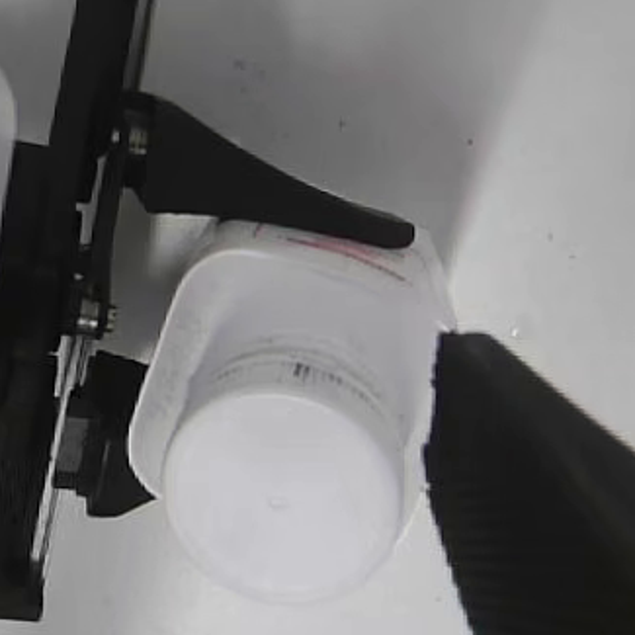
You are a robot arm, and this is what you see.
<question>How far off is the bottle located at (317, 311) from whoever took this picture? Tell me briefly.</question>
<answer>Estimated at 6.8 inches.</answer>
<question>What is the fingertip distance to the cap located at (284, 491)? Tell me briefly.</question>
<answer>Around 1.5 inches, I'd say.</answer>
<question>Compute the lateral displacement of the bottle located at (317, 311) from the center of the fingertips. Tell me briefly.</question>
<answer>Roughly 0.8 inches right.</answer>
